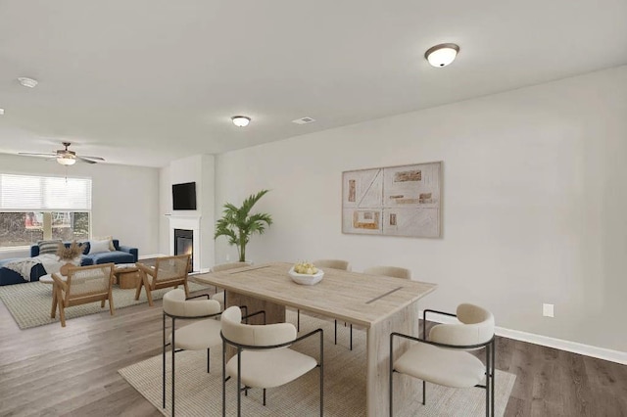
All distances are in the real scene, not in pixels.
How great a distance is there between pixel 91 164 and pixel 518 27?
9.03m

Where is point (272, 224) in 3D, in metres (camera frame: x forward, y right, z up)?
(5.78, -0.75, -0.30)

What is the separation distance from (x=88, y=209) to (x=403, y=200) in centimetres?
782

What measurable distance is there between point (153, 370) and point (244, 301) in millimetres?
968

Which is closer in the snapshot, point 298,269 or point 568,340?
point 298,269

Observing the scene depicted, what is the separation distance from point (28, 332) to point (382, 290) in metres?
4.06

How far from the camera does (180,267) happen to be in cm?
471

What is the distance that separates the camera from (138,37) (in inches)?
88.9

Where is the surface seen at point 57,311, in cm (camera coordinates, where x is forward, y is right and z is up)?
(430, -351, -142)

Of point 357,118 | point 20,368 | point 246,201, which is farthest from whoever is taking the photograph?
point 246,201

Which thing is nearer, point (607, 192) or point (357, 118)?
point (607, 192)

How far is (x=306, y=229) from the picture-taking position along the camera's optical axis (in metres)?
5.25

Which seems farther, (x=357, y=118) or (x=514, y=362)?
(x=357, y=118)

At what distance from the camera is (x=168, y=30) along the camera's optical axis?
7.17 feet

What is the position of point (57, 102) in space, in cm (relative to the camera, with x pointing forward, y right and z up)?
(356, -291, 121)

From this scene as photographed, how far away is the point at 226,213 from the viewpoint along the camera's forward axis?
6188mm

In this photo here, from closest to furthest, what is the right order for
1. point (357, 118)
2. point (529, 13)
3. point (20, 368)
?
point (529, 13)
point (20, 368)
point (357, 118)

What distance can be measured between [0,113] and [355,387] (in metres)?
5.15

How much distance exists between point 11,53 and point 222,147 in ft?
12.7

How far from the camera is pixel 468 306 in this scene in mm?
2105

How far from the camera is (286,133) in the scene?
520 cm

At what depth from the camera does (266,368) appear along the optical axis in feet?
5.92

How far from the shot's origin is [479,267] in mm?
3527
